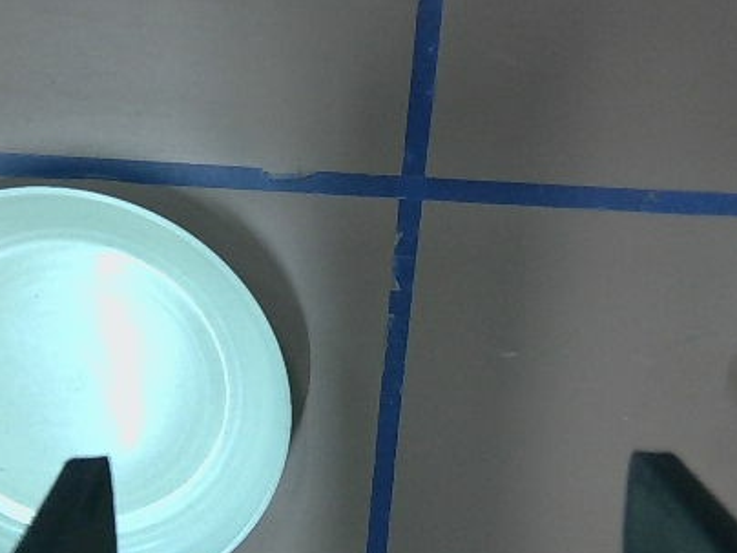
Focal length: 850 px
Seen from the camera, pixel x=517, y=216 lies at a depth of 36.6 cm.
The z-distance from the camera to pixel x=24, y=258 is 35.4 cm.
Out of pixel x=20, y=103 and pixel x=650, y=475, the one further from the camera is pixel x=20, y=103.
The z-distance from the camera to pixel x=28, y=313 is 36.3 cm.
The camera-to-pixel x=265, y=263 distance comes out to 36.7 cm.
